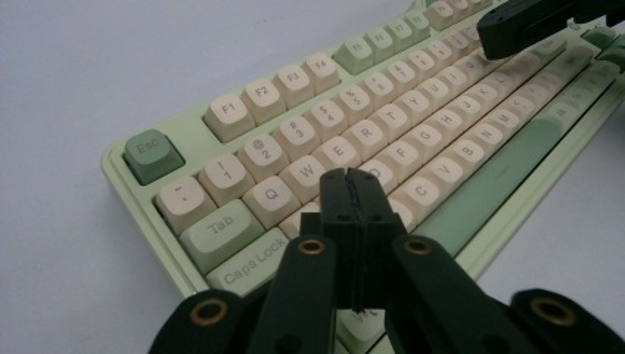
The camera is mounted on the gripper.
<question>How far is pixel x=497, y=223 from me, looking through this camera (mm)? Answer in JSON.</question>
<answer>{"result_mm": 140}</answer>
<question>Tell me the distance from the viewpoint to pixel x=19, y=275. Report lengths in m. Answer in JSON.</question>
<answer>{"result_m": 0.133}</answer>
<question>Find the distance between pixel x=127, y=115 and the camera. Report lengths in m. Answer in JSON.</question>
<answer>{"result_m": 0.189}</answer>
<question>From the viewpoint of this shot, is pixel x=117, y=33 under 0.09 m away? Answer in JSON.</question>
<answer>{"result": false}</answer>
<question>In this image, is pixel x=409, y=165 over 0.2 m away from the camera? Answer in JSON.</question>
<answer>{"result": false}</answer>
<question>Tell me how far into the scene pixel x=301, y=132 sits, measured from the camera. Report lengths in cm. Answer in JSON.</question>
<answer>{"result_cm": 14.6}</answer>
